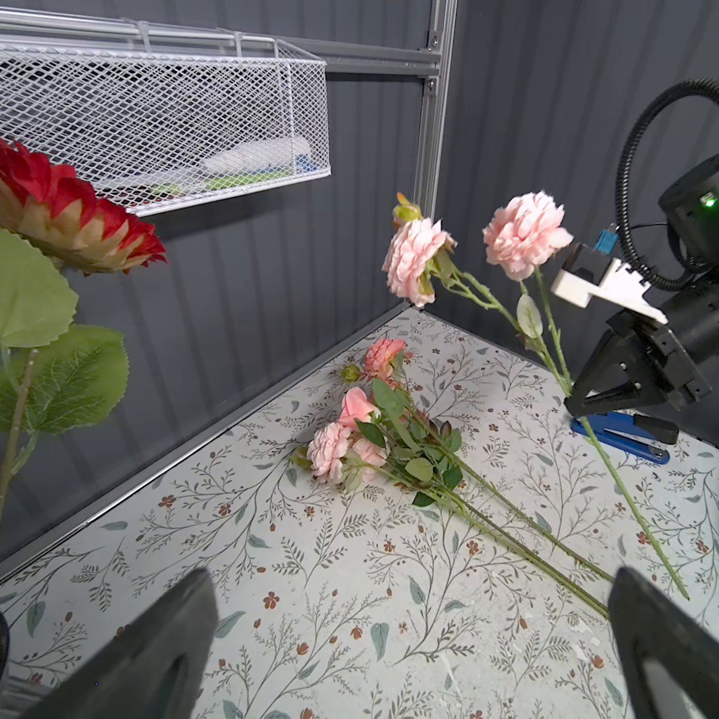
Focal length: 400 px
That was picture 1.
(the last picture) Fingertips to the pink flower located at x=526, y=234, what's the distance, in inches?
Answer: Distance is 12.0 in.
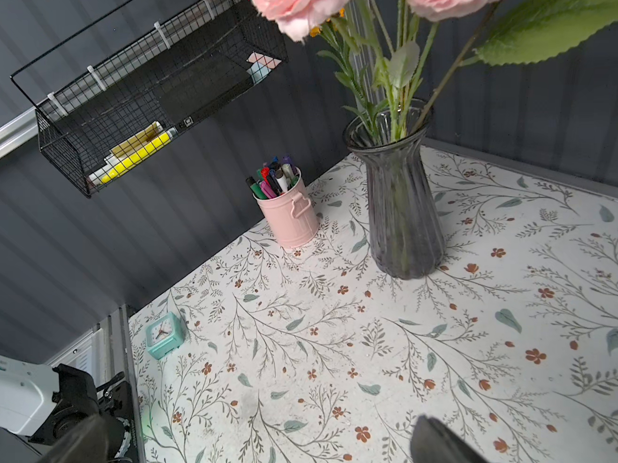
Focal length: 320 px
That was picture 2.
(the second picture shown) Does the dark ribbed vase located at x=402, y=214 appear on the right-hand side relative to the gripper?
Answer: yep
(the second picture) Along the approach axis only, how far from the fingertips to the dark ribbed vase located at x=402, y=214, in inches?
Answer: About 12.5 in along the axis.
